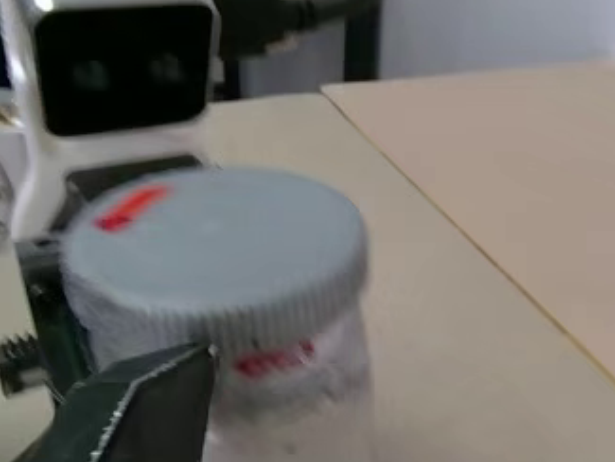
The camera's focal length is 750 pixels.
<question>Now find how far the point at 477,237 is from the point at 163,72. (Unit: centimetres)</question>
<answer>roughly 37 cm</answer>
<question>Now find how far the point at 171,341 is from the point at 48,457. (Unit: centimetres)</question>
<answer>roughly 5 cm</answer>
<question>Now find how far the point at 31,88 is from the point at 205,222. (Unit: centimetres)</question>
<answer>roughly 8 cm</answer>
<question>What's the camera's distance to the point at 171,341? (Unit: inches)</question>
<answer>roughly 4 in</answer>
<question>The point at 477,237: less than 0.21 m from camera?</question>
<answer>no</answer>
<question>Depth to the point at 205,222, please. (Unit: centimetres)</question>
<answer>roughly 13 cm</answer>
